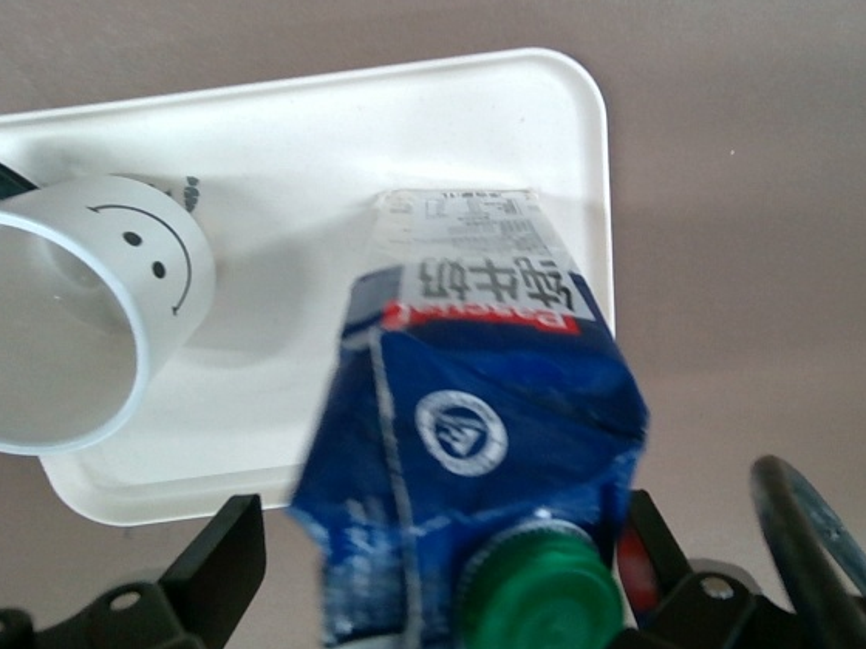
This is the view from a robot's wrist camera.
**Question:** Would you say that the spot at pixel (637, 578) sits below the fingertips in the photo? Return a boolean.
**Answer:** true

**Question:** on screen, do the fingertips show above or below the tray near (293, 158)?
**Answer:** below

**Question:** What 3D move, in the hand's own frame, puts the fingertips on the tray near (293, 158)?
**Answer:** left by 7.4 centimetres, up by 10.4 centimetres and forward by 12.6 centimetres

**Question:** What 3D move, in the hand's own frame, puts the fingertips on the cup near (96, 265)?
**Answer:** left by 11.8 centimetres, up by 6.1 centimetres and forward by 4.5 centimetres

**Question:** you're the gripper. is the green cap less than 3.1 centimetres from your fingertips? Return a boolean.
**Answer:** false

